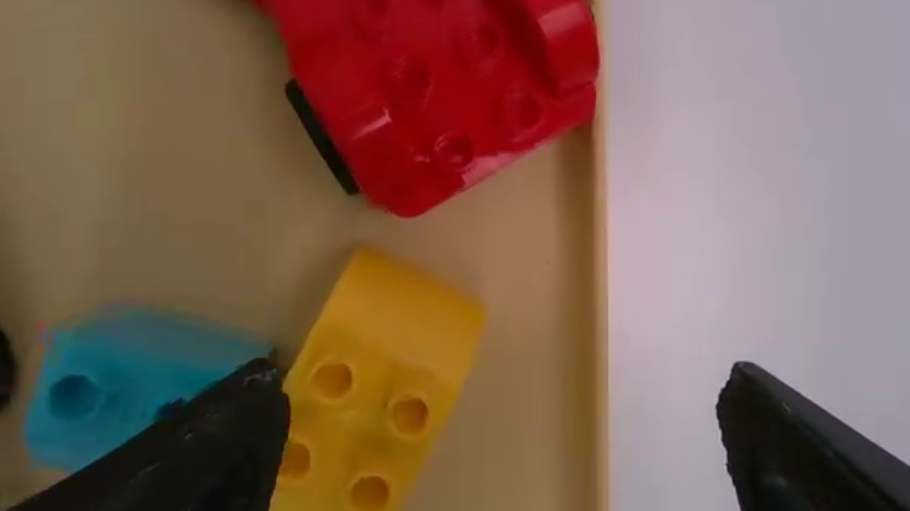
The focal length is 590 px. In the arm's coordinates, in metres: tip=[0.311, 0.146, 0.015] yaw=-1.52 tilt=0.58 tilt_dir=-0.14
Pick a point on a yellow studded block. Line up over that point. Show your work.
Yellow studded block: at (372, 402)
Going straight down, the gripper lands at: (483, 361)
Offset right in the picture ≈ -0.022 m
Offset up in the picture ≈ -0.006 m
Picture right, in the arm's axes = (cos(yaw), sin(yaw)) = (cos(-1.52), sin(-1.52)) = (0.051, -0.999)
Picture up, in the arm's axes = (-sin(yaw), cos(yaw)) = (0.999, 0.051)
Move = offset right × picture right + offset up × picture up = -0.022 × (0.051, -0.999) + (-0.006) × (0.999, 0.051) = (-0.007, 0.022) m
Target = tip + move = (0.311, 0.146) + (-0.007, 0.022) = (0.304, 0.168) m
Distance to move = √((-0.007)² + 0.022²) = 0.023 m
Lined up before moving (within 0.02 m)? 0.023 ≥ 0.02, so no
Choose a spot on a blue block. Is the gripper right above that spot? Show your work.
Blue block: at (129, 384)
Going straight down, the gripper lands at: (483, 361)
Offset right in the picture ≈ -0.065 m
Offset up in the picture ≈ -0.001 m
Picture right, in the arm's axes = (cos(yaw), sin(yaw)) = (cos(-1.52), sin(-1.52)) = (0.051, -0.999)
Picture up, in the arm's axes = (-sin(yaw), cos(yaw)) = (0.999, 0.051)
Move = offset right × picture right + offset up × picture up = -0.065 × (0.051, -0.999) + (-0.001) × (0.999, 0.051) = (-0.004, 0.065) m
Target = tip + move = (0.311, 0.146) + (-0.004, 0.065) = (0.307, 0.211) m
Distance to move = √((-0.004)² + 0.065²) = 0.065 m
Lined up (within 0.02 m)? 0.065 ≥ 0.02, so no
